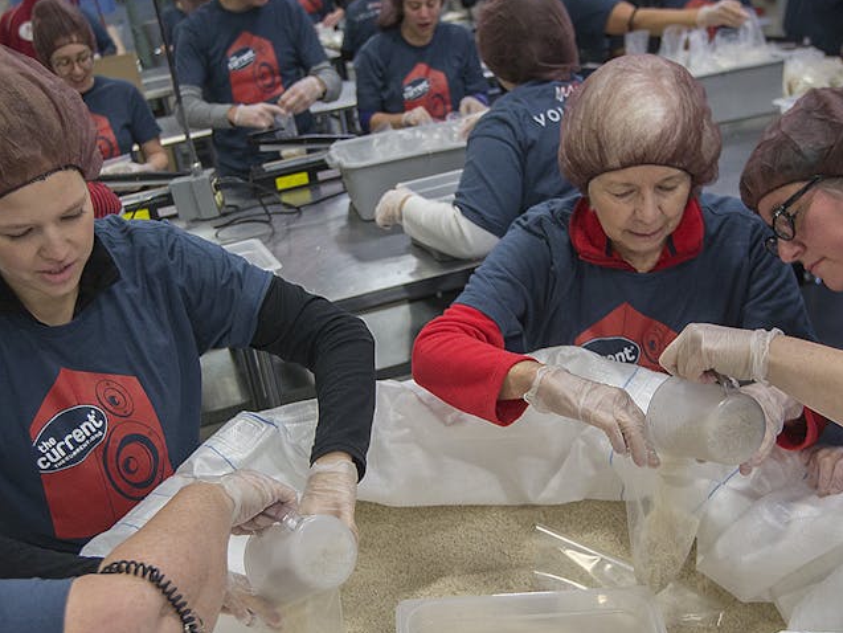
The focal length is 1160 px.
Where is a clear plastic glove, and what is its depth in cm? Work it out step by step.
Pixel: (719, 352)
Opposite edges: (658, 358), (768, 352)
Apparent span = √((768 − 658)² + (358 − 352)²) = 110 px
Physical span ≈ 11.3 cm
Depth = focal length × physical span / apparent span = 1160 × 11.3 / 110 = 119.2 cm
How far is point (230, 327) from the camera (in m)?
1.56
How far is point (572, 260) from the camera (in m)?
1.69
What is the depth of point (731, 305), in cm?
167.2
